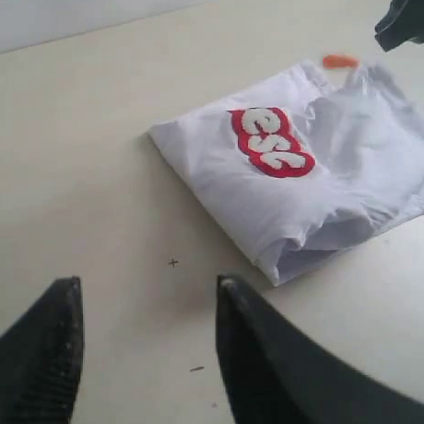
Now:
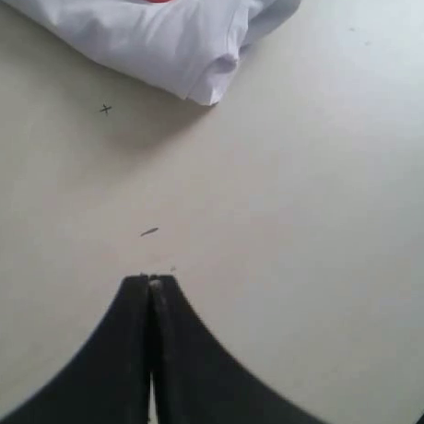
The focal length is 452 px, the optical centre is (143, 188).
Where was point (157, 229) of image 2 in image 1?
[203, 367]
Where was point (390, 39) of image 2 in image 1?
[405, 241]
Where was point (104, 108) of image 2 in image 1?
[172, 261]
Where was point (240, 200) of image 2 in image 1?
hidden
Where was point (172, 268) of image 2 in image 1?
[214, 404]
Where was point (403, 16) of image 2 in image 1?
[417, 224]
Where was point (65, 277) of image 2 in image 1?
[124, 399]
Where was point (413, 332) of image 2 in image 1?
out of view
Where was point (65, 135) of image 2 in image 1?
[139, 282]
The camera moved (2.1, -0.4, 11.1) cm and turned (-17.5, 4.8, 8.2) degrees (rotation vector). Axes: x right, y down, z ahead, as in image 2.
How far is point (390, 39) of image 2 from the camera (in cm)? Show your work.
Same point in image 1: (405, 241)
Lens distortion: small
Without the rotation = (405, 241) rotated by (17.5, -4.8, -8.2) degrees = (357, 68)
Shift in x = 357 − 390 = -33 px
Pixels from centre = 357 − 143 = 214 px
Depth = (focal length × move right − pixels from centre × move ahead) / shift = (452 × 2.1 − 214 × 11.1) / (-33) = (949.2 − 2375.4) / (-33) = -1426.2 / (-33) = 43.2 cm
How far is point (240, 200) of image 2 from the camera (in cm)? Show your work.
Same point in image 1: hidden, so can't triangulate
Depth by eye ≈ 35.1 cm
